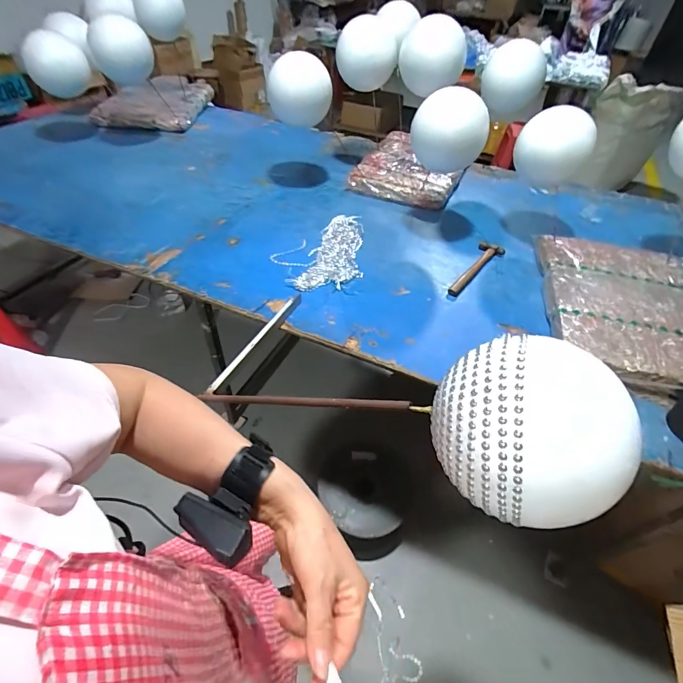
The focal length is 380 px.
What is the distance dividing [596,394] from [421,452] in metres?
0.887

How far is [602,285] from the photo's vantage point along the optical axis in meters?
0.985

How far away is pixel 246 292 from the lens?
983 millimetres

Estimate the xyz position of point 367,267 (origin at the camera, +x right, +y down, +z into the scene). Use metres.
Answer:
(0.074, -0.208, 1.075)

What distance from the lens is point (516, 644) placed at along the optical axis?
1.069 m

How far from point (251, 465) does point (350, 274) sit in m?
0.756

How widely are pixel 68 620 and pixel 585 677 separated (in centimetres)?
139.5

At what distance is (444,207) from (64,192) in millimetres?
1394

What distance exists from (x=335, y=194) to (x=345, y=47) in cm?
53.2

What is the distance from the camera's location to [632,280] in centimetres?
101.0

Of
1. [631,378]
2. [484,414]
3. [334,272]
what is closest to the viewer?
[484,414]

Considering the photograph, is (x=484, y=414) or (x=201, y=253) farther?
(x=201, y=253)

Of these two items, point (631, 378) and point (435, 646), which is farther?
point (435, 646)

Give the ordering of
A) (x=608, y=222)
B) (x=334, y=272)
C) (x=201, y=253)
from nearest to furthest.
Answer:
(x=334, y=272)
(x=201, y=253)
(x=608, y=222)

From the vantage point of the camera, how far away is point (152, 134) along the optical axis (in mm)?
1840

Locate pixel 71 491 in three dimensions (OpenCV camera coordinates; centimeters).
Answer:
(-15.3, 8.5, 21.6)

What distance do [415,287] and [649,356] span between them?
526 mm

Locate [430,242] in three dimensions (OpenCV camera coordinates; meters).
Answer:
(0.279, -0.312, 1.195)

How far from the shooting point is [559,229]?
4.277ft

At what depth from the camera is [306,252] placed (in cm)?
110.8

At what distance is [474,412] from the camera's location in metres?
0.364

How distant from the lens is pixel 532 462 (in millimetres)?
331

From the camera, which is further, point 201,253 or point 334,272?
point 201,253
